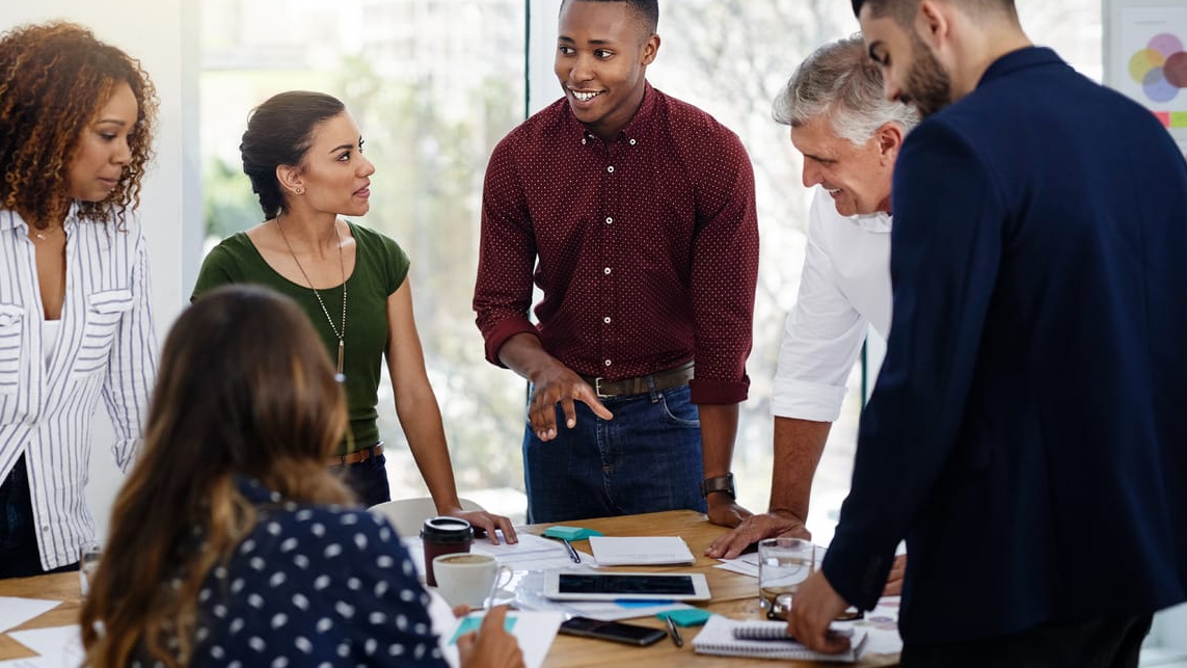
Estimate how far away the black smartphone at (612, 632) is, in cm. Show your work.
Opposite edges: (561, 622), (663, 639)
Real span across the line of sight ≈ 13.9 cm
Span in the image = sqrt((663 - 561)^2 + (639 - 622)^2) = 103 px
Focal length ≈ 1510 px
Distance from the camera = focal length * real span / span in the image = 1510 * 13.9 / 103 = 203.8 cm
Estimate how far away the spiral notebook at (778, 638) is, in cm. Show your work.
Opposite edges: (696, 634), (866, 644)
Real span across the line of sight ≈ 22.1 cm
Span in the image = sqrt((866 - 696)^2 + (644 - 634)^2) = 170 px
Distance from the camera = focal length * real span / span in the image = 1510 * 22.1 / 170 = 196.3 cm
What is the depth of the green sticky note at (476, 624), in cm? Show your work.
Opposite edges: (453, 632), (519, 618)
Real span across the line of sight ≈ 9.0 cm
Span in the image = sqrt((519 - 453)^2 + (632 - 618)^2) = 67 px
Distance from the camera = focal length * real span / span in the image = 1510 * 9.0 / 67 = 202.8 cm
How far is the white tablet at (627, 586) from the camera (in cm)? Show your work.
Opposite edges: (543, 585), (708, 587)
Real span across the line of sight ≈ 24.3 cm
Span in the image = sqrt((708 - 543)^2 + (587 - 585)^2) = 165 px
Distance from the camera = focal length * real span / span in the image = 1510 * 24.3 / 165 = 222.4 cm
